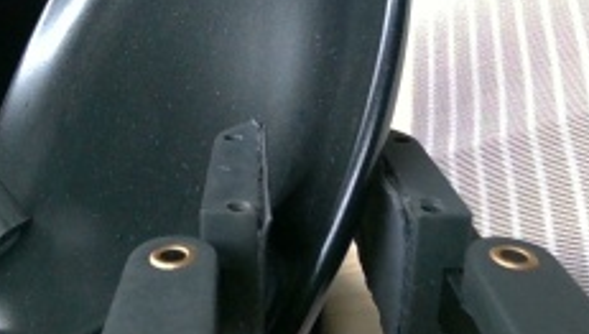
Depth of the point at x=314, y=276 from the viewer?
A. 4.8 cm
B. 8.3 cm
B.
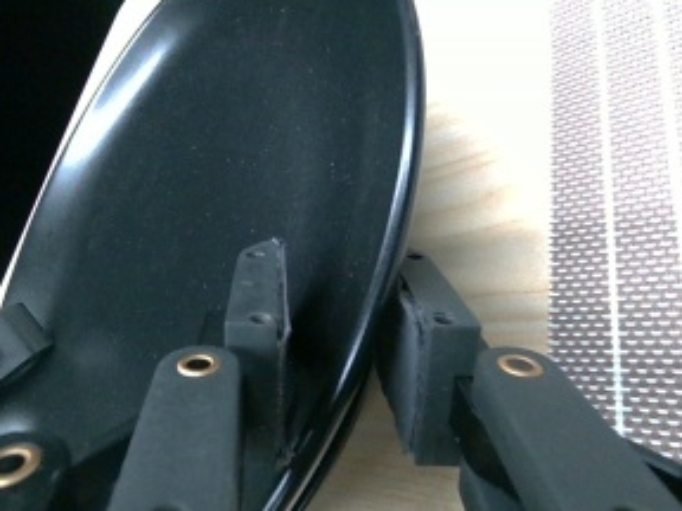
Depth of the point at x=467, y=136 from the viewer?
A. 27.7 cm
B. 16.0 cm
B.
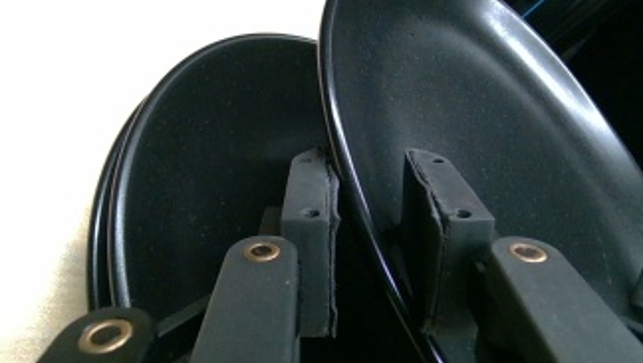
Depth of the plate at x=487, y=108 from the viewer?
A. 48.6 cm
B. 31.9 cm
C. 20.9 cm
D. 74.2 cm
C.
